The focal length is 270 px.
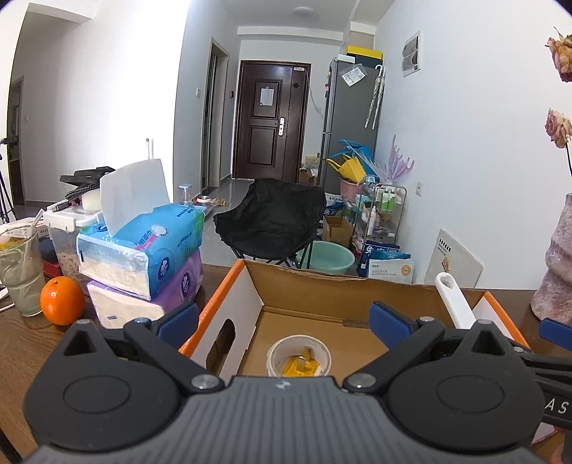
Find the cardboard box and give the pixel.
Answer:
[321, 296]

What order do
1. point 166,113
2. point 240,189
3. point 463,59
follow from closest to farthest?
point 463,59
point 166,113
point 240,189

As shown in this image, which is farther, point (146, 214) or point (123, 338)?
point (146, 214)

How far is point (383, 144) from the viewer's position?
90.91 inches

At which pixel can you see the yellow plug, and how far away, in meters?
(300, 366), 0.190 meters

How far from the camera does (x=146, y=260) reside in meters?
0.210

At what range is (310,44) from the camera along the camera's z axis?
3.479 m

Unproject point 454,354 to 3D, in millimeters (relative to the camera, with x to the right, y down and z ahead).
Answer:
(53, 37, 66)

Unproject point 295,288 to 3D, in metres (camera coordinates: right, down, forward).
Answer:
(0.012, 0.059, 0.309)

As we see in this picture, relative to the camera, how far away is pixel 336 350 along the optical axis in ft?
0.902

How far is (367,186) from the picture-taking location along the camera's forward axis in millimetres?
1884

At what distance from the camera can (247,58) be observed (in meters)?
3.644

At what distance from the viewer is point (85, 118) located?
2089mm

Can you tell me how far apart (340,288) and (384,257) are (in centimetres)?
143.6

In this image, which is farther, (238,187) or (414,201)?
(238,187)

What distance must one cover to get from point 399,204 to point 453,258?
732 mm

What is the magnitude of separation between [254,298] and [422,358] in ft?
0.813

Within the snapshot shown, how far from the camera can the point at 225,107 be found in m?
3.613

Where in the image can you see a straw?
[36,220]

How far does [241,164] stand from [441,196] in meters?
3.672

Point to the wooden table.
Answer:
[21,350]
